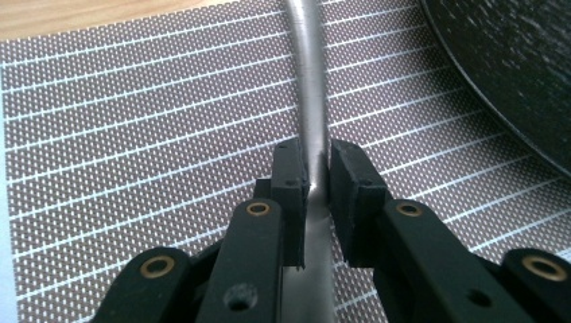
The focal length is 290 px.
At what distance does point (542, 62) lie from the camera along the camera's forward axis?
0.132 meters

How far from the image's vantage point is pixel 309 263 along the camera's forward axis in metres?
0.089

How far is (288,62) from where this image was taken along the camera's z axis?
0.411ft

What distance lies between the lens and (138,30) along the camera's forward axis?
12.9cm

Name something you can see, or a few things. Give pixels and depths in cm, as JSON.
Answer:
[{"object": "striped placemat", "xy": [135, 135], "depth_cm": 11.3}]

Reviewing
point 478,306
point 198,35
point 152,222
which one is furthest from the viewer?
point 198,35

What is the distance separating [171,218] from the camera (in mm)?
103

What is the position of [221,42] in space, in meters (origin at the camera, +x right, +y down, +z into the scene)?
(-0.029, -0.054, 0.131)

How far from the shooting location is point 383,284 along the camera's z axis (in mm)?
76

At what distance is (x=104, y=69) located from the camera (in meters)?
0.121

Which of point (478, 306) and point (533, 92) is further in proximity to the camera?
point (533, 92)

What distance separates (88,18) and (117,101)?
72mm

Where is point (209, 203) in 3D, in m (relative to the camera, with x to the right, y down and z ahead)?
(-0.028, 0.015, 0.106)

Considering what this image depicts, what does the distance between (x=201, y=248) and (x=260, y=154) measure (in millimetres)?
41

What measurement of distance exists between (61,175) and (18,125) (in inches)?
1.08

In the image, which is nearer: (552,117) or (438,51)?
(552,117)

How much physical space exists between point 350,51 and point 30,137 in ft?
0.445

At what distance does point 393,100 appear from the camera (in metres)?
0.129
